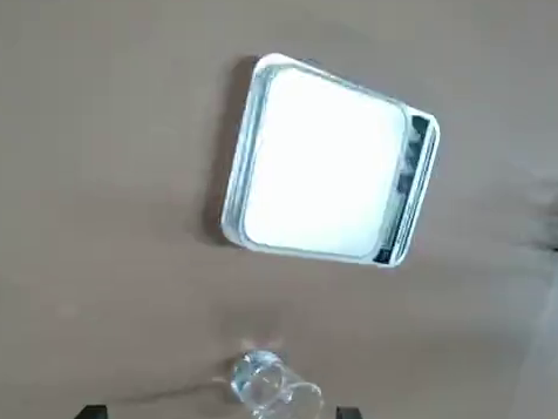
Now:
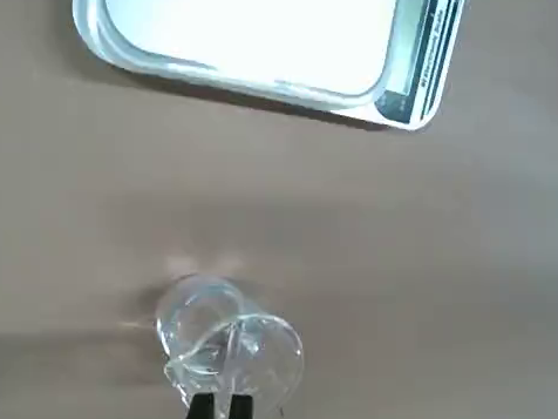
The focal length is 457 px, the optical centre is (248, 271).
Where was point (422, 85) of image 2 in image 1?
[397, 243]
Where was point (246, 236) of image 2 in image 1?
[287, 327]
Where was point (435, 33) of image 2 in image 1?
[406, 216]
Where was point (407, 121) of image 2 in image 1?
[388, 262]
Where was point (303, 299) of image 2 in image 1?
[316, 365]
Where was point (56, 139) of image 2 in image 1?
[193, 275]
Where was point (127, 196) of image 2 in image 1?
[225, 305]
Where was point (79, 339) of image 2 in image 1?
[186, 388]
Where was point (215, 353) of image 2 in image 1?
[276, 403]
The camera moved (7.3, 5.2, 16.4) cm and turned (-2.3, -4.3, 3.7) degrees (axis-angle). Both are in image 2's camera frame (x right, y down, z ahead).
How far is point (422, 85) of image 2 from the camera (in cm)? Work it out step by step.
Same point in image 1: (397, 243)
Lens distortion: small
Corrected for the turn = (397, 243) rotated by (2.3, 4.3, -3.7) degrees = (434, 212)
Parallax in y = 212 - 85 = 127 px
Pixels from centre = 212 - 271 = -59 px
Depth = (focal length · move down - pixels from centre · move ahead) / parallax = (457 · 5.2 - (-59) · 16.4) / 127 = (2376.4 - (-967.6)) / 127 = 3344 / 127 = 26.3 cm
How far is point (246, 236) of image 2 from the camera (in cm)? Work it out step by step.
Same point in image 1: (287, 327)
Lens distortion: small
Corrected for the turn = (287, 327) rotated by (2.3, 4.3, -3.7) degrees = (325, 305)
Parallax in x = 325 - 246 = 79 px
Pixels from centre = 325 - 248 = 77 px
Depth = (focal length · move right - pixels from centre · move ahead) / parallax = (457 · 7.3 - 77 · 16.4) / 79 = (3336.1 - 1262.8) / 79 = 2073.3 / 79 = 26.2 cm
